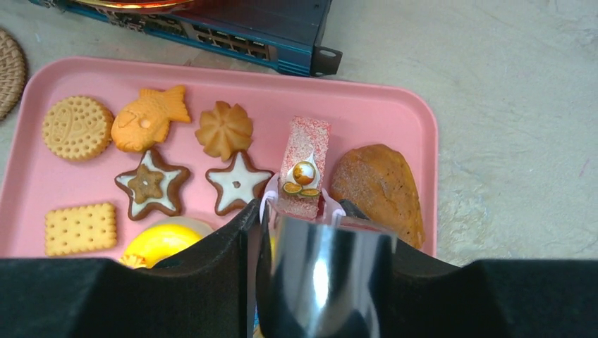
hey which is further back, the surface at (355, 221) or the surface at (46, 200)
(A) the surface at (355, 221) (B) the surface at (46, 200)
B
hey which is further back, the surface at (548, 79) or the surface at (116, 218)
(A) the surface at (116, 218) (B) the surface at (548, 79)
B
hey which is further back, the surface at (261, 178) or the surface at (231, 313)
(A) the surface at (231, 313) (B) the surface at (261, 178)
B
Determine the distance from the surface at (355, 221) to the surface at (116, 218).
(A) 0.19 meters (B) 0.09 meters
A
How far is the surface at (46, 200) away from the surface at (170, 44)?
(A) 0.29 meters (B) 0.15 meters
B
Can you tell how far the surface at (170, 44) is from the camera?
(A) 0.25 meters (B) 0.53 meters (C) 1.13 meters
A
